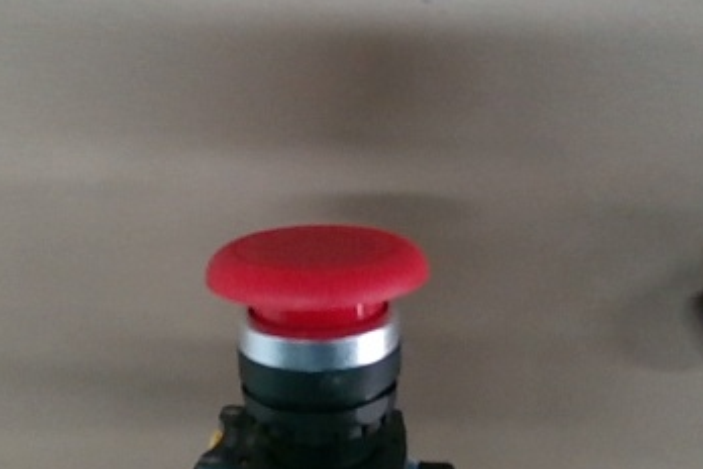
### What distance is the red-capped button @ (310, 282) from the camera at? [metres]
0.130 m

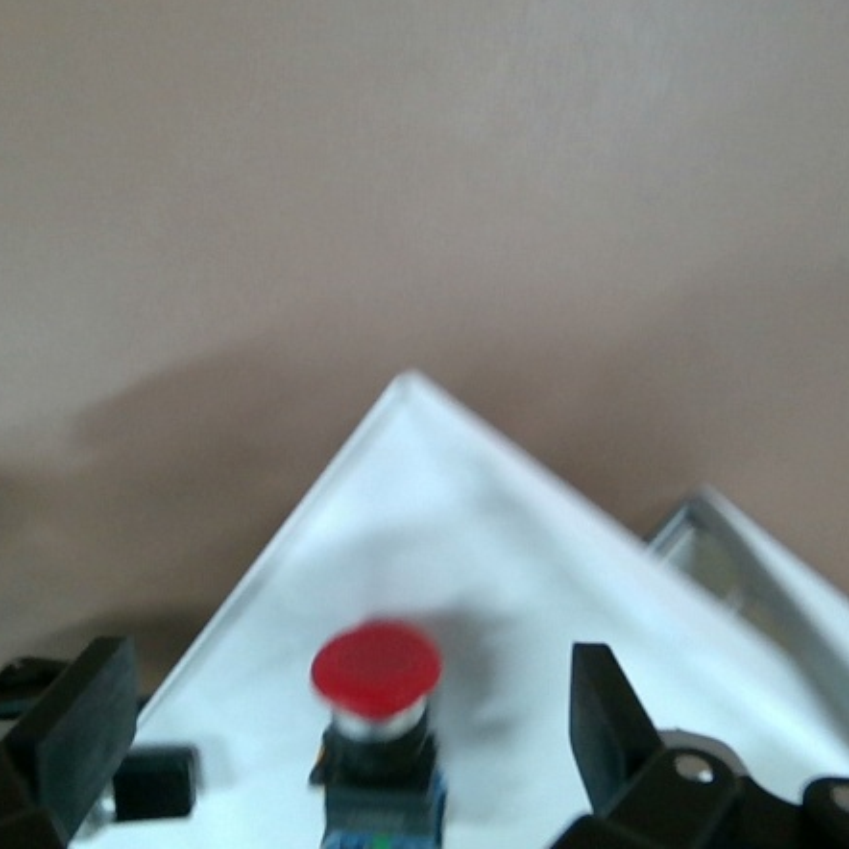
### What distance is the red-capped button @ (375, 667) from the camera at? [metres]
0.217 m

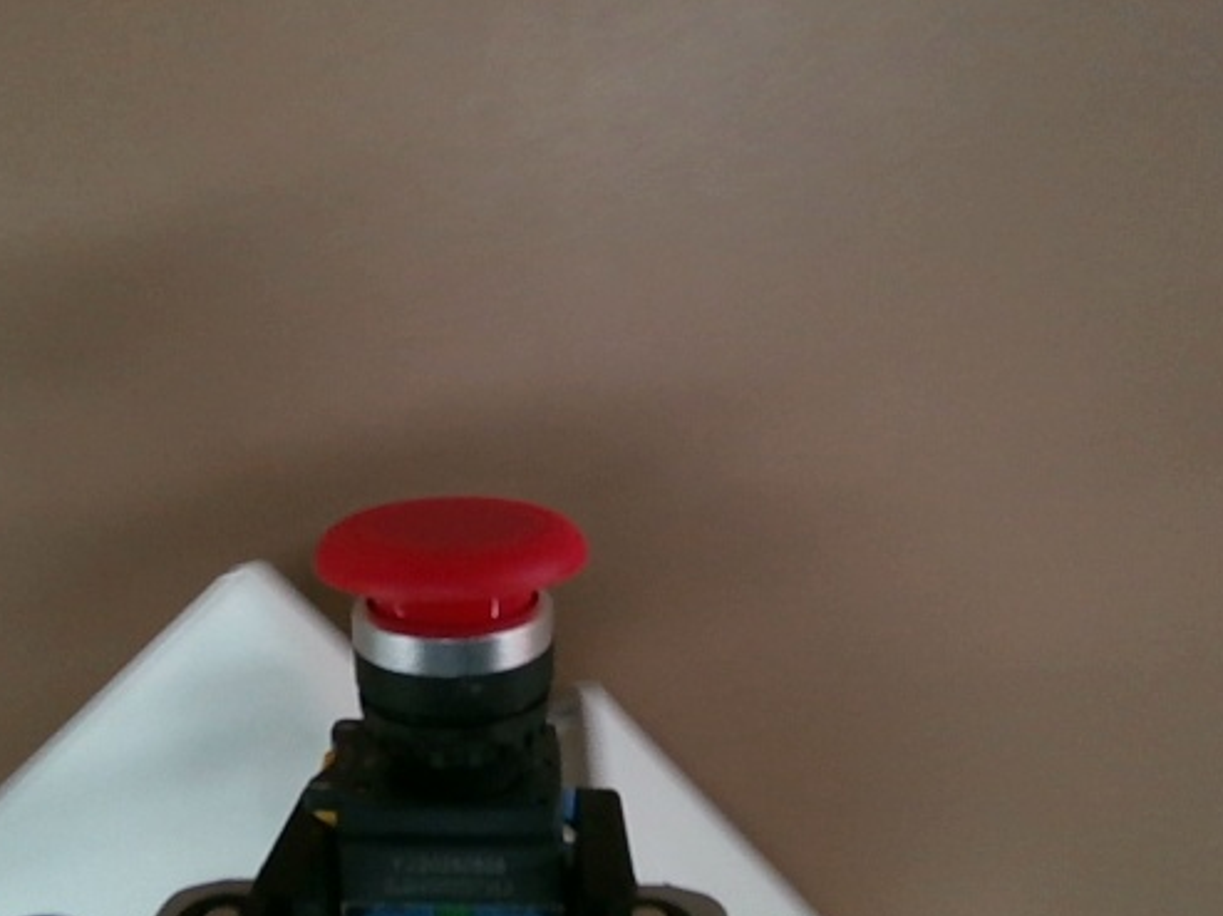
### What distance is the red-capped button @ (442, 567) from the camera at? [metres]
0.131 m

